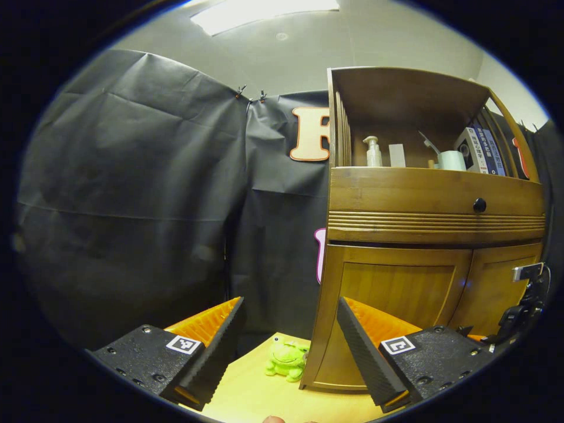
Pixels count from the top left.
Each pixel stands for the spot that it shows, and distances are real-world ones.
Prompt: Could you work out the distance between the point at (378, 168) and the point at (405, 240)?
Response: about 14.3 centimetres

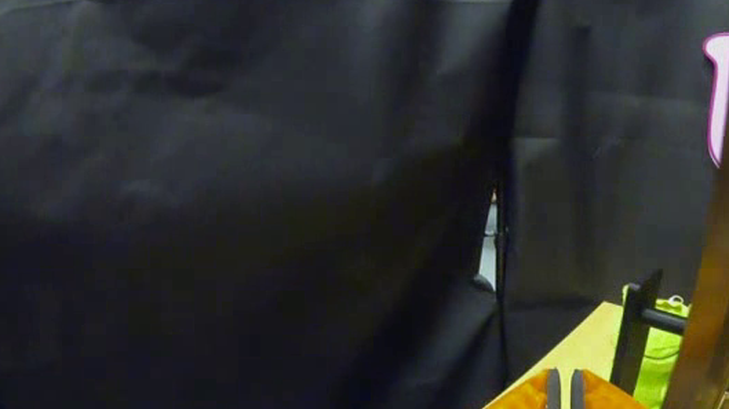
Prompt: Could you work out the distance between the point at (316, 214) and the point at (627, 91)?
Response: about 50.1 centimetres

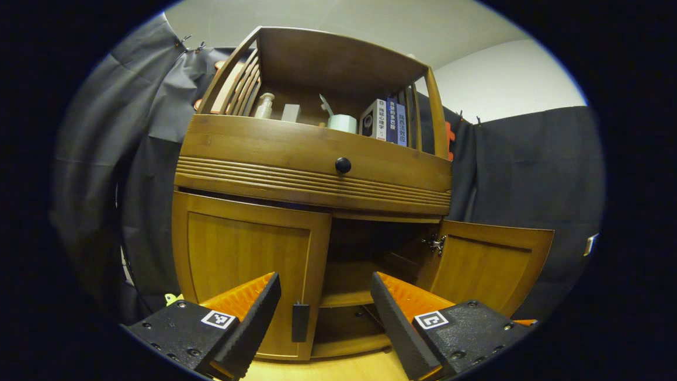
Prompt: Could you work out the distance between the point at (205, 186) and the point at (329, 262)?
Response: about 43.5 centimetres

